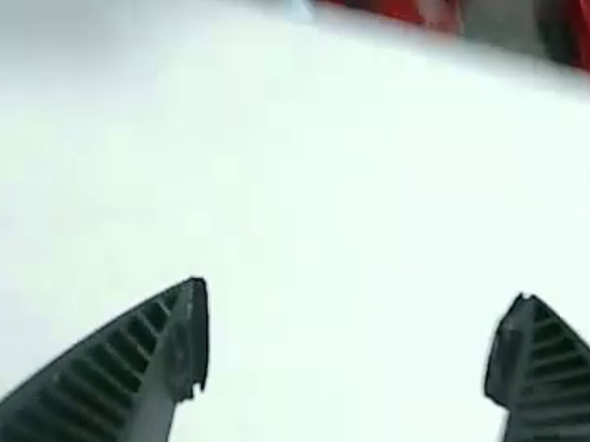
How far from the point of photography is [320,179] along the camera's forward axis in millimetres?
462

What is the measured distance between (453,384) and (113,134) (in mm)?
234

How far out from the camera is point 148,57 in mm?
470

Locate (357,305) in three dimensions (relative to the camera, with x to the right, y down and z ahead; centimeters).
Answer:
(3.4, 4.7, 42.2)

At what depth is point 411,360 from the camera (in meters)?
0.415

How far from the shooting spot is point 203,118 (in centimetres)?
45.9

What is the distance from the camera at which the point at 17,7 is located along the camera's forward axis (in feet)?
1.493

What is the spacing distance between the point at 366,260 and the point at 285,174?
0.071 meters

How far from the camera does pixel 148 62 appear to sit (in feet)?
1.533

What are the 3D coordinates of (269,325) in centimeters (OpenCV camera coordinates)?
(-1.4, 5.5, 39.8)

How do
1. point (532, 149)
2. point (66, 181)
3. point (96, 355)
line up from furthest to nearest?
point (532, 149) → point (66, 181) → point (96, 355)

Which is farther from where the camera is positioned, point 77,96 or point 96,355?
point 77,96

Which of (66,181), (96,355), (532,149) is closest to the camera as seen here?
(96,355)

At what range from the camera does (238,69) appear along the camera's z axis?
49.1 cm

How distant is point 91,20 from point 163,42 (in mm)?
47

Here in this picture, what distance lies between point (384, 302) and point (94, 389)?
13.25 inches

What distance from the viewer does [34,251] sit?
1.233 ft

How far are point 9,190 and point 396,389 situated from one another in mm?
228

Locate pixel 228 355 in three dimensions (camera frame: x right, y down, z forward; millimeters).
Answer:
(-33, 68, 382)

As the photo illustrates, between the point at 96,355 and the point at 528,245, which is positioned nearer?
the point at 96,355

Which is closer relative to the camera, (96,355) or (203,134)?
(96,355)

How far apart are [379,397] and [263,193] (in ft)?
0.431

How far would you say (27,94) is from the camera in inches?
16.69
